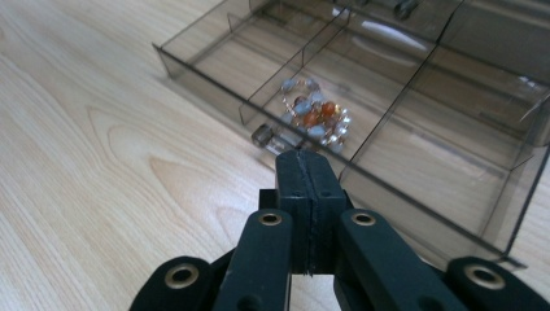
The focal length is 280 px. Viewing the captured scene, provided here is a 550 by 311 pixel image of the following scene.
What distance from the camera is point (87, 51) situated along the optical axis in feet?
0.772

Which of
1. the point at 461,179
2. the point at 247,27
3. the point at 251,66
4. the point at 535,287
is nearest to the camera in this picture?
the point at 535,287

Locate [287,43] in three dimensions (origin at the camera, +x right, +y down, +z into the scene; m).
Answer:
(0.010, -0.091, 0.229)

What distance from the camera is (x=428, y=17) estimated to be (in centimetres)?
15.8

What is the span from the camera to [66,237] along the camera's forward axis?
151 mm

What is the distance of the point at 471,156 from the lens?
6.59 inches

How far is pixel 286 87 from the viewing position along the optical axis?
0.200 m

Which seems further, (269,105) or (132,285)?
(269,105)

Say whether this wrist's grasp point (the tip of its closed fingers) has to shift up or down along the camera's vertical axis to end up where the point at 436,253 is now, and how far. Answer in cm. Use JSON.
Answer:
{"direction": "down", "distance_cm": 4.2}

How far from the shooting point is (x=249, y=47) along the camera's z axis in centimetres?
22.8

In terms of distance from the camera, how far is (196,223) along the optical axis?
0.152 meters

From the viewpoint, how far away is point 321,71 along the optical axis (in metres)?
0.210

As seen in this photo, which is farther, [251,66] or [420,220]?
[251,66]

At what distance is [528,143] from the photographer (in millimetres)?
170

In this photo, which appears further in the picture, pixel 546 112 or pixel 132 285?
pixel 546 112

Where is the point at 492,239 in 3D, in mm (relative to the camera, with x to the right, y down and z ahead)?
(110, 43, 142)

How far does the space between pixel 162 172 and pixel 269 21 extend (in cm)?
16.0

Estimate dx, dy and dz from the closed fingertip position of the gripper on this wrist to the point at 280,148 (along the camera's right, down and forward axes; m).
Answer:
(-0.005, -0.011, 0.061)

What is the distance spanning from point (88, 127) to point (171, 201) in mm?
88

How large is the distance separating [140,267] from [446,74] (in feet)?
0.761

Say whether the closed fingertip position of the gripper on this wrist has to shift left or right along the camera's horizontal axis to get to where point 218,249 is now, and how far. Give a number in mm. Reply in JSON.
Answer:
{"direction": "left", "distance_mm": 37}

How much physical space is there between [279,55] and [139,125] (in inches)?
4.57

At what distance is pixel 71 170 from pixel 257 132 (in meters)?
0.119

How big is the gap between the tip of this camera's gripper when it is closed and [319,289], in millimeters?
62

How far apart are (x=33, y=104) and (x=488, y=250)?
0.937 feet

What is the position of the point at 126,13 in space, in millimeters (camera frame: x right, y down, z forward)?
(-139, -133, 262)

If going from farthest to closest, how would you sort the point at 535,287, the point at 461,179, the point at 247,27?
the point at 247,27 > the point at 461,179 > the point at 535,287
